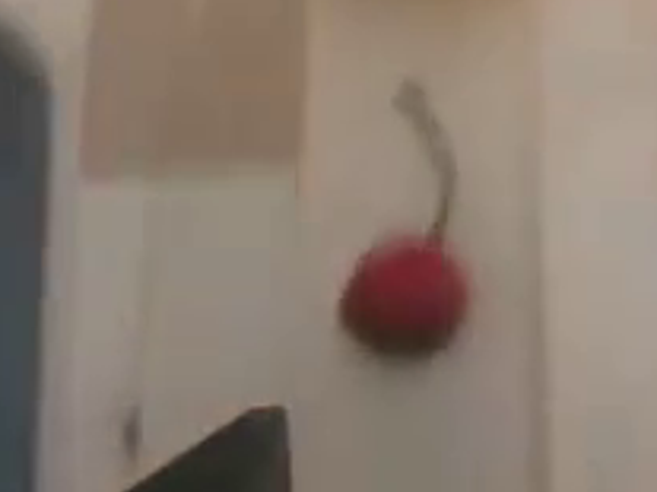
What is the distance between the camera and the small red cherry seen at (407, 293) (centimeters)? 17.4
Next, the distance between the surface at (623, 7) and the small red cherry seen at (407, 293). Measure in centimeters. 6.5
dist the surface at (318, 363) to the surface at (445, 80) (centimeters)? 5.6
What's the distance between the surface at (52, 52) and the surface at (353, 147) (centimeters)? 6.7
